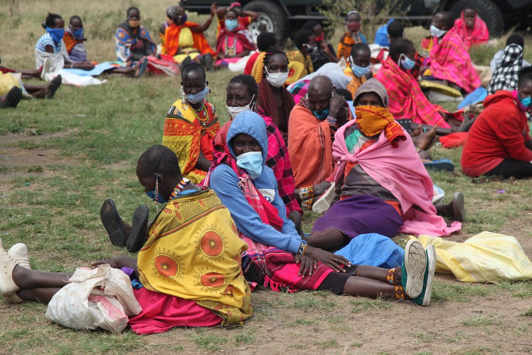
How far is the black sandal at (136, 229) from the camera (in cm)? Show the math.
Opposite edges: (144, 204), (133, 253)
True size ≈ 29.6 cm
Size in pixels = √((144 − 133)² + (253 − 204)²) = 50 px
Focal length ≈ 1290 px
Distance from the camera = focal length × true size ÷ size in pixels = 1290 × 29.6 ÷ 50 = 763.7 cm
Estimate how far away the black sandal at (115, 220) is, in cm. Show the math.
Opposite edges: (103, 201), (125, 246)
True size ≈ 34.3 cm
Size in pixels = √((125 − 103)² + (246 − 201)²) = 50 px
Distance from the camera = focal length × true size ÷ size in pixels = 1290 × 34.3 ÷ 50 = 884.9 cm
